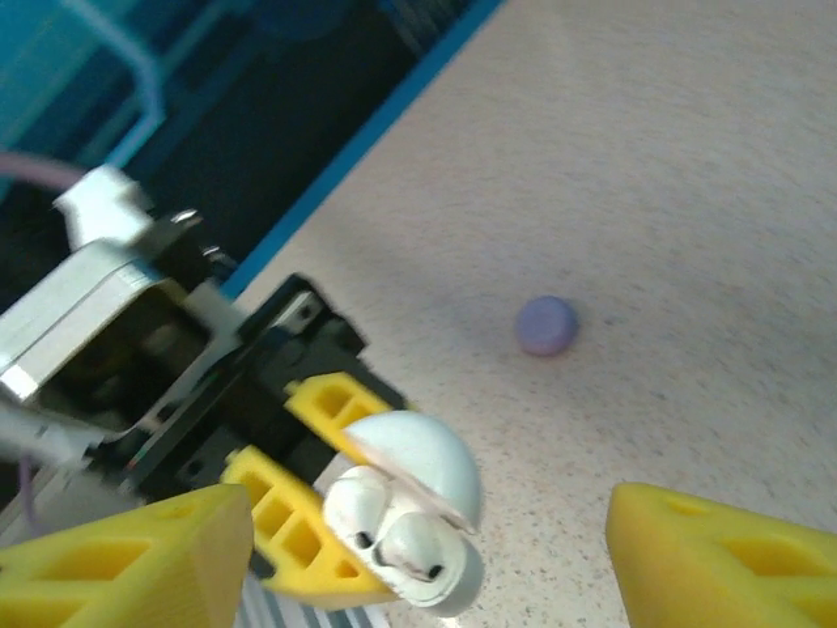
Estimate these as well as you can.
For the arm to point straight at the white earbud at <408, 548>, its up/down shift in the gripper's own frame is 3.1 cm down.
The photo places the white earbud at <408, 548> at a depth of 12.2 cm.
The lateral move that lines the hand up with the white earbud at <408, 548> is 0.4 cm left.
